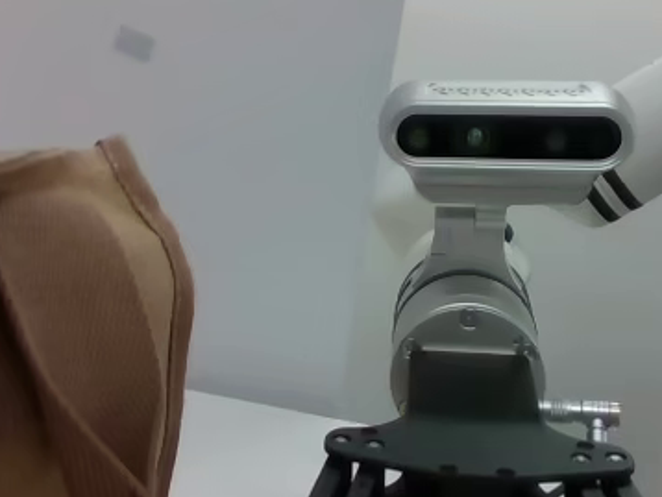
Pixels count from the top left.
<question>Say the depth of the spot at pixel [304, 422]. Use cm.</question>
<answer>93.9 cm</answer>
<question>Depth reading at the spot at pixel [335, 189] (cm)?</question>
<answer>94.9 cm</answer>
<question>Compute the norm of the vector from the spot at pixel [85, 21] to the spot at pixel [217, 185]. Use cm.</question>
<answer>17.5 cm</answer>
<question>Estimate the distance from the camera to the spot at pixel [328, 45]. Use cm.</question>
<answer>93.0 cm</answer>
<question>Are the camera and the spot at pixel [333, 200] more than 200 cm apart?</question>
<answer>no</answer>
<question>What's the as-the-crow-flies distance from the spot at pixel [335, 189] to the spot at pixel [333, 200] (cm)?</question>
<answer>1.0 cm</answer>
